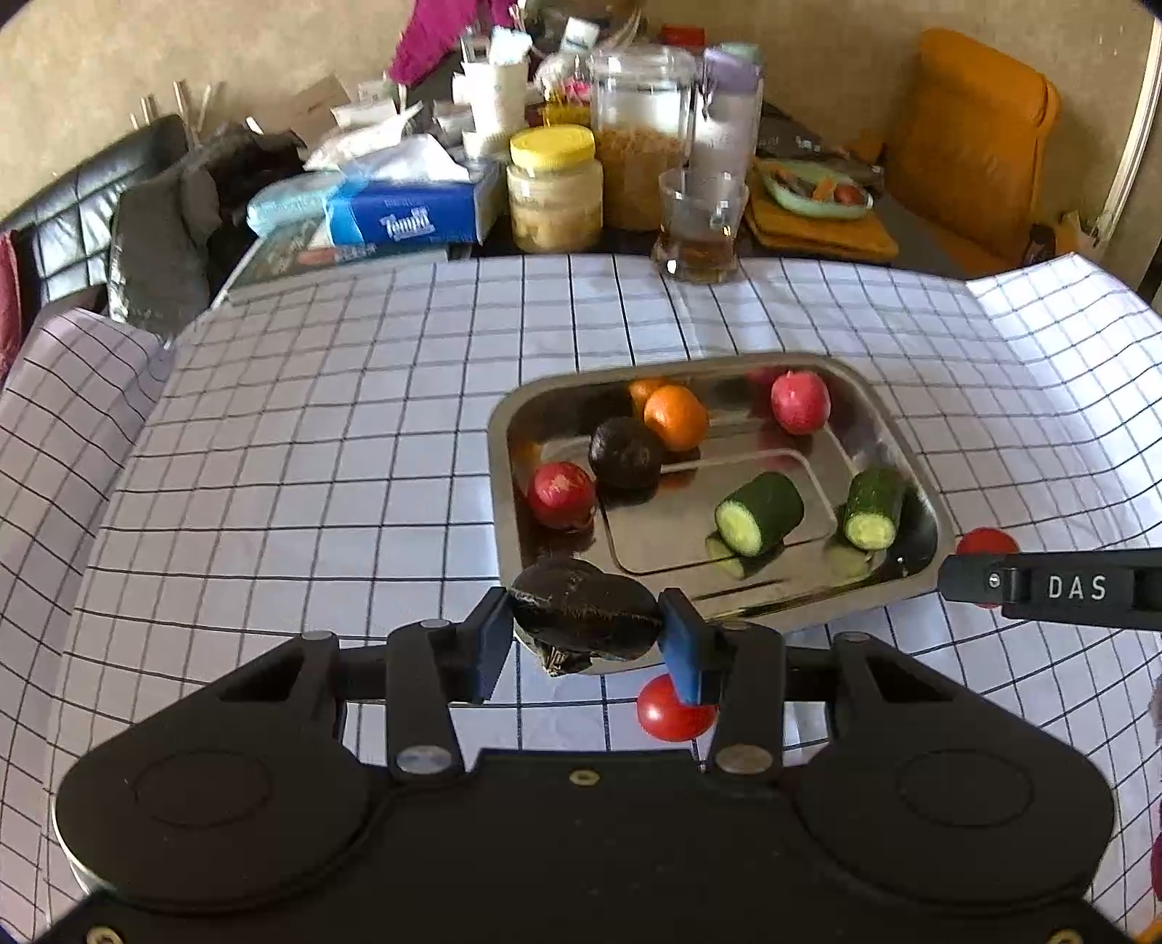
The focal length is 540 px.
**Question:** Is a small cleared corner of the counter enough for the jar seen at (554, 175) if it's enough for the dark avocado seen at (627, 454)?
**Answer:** No.

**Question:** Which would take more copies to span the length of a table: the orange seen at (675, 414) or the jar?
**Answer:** The orange.

